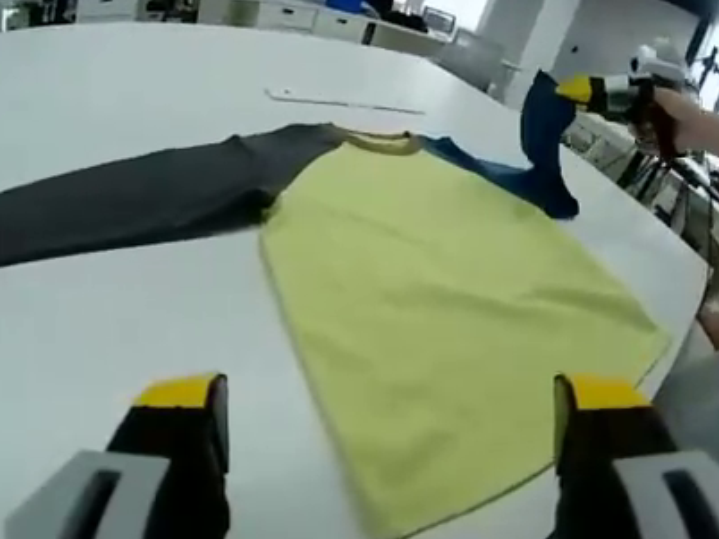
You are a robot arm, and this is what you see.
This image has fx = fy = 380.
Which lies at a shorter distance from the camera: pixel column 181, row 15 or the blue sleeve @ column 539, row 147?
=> the blue sleeve @ column 539, row 147
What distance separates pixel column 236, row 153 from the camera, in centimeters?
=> approx. 36.0 cm
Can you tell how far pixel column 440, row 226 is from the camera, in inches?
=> approx. 13.9 in
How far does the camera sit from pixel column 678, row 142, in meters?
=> approx. 0.318 m
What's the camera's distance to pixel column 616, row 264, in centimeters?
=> approx. 41.4 cm
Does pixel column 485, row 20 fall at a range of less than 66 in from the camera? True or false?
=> false
